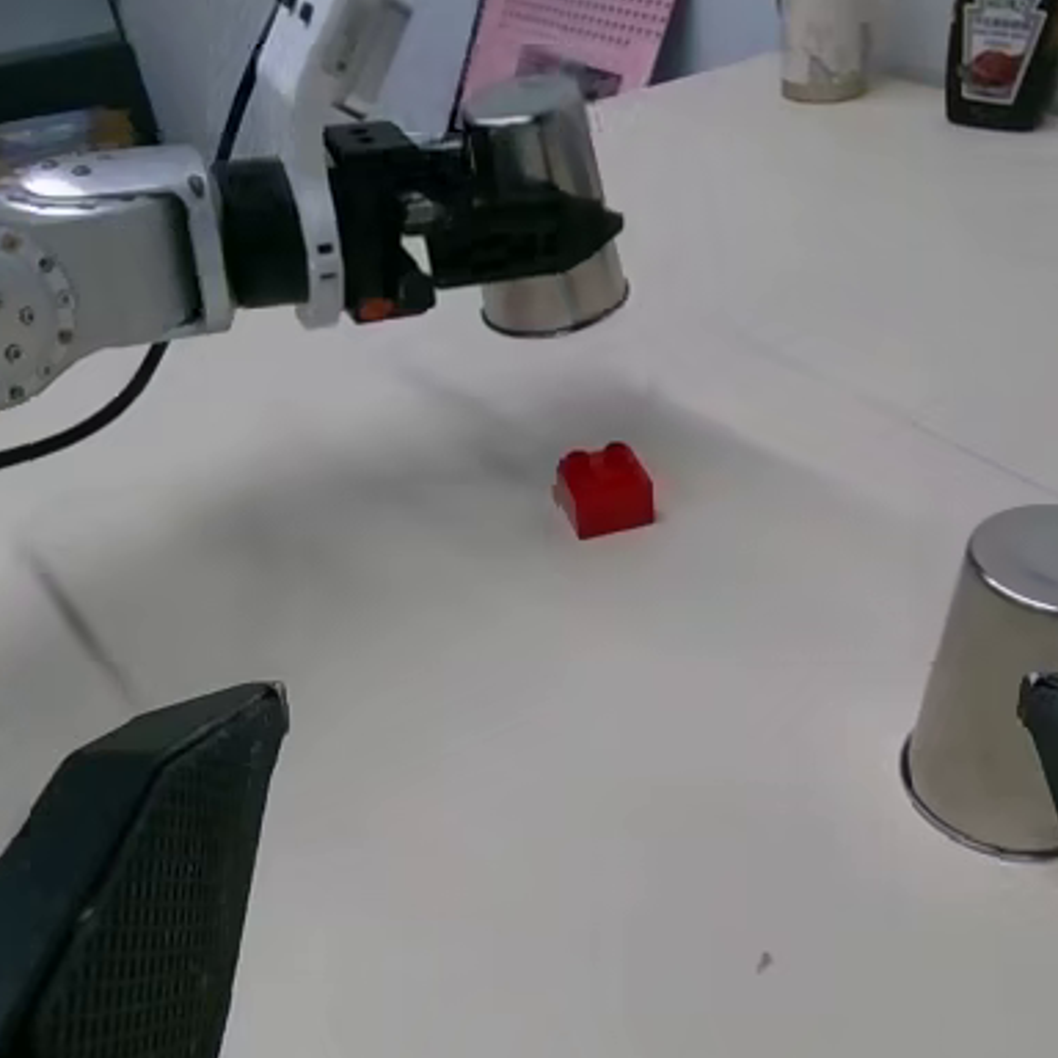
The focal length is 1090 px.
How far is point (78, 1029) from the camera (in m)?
0.060
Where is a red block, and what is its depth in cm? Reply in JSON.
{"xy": [607, 489], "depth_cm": 40.6}
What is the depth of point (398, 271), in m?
0.375
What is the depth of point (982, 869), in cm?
28.9
